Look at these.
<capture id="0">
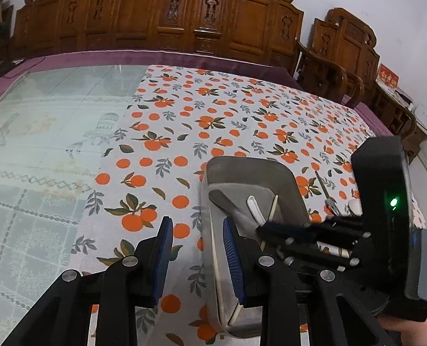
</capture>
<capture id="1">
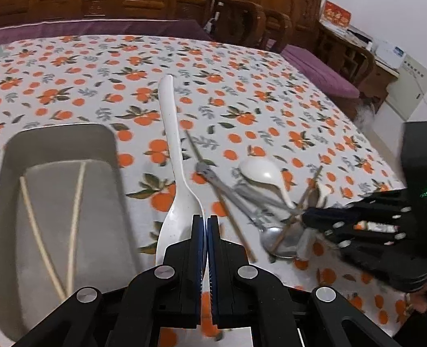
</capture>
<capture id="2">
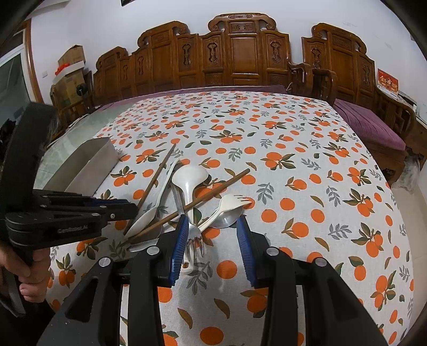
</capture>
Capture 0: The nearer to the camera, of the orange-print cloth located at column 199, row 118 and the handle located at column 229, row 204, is the handle.
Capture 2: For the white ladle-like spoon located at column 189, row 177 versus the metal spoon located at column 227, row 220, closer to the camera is the metal spoon.
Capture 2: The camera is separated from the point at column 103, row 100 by 147 centimeters.
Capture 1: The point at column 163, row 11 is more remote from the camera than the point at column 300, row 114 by 55 centimeters.
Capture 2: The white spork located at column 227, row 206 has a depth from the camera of 19 centimeters.
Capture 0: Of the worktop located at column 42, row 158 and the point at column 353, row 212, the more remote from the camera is the point at column 353, row 212.
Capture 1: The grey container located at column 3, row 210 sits 16 centimeters from the camera.
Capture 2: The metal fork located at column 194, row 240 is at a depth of 17 centimeters.
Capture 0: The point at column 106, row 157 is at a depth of 29 centimeters.
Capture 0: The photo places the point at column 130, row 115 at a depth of 37 centimeters.
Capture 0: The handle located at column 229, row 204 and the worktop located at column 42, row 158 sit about 32 centimeters from each other.
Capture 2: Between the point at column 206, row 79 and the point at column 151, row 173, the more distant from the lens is the point at column 206, row 79.
